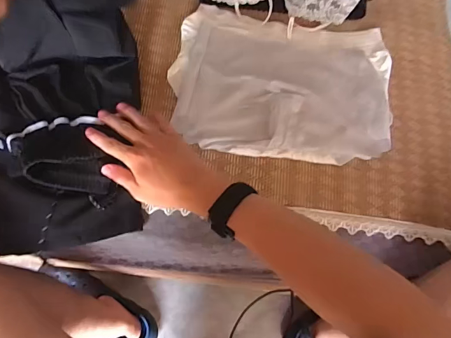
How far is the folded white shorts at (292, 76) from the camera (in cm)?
58.4
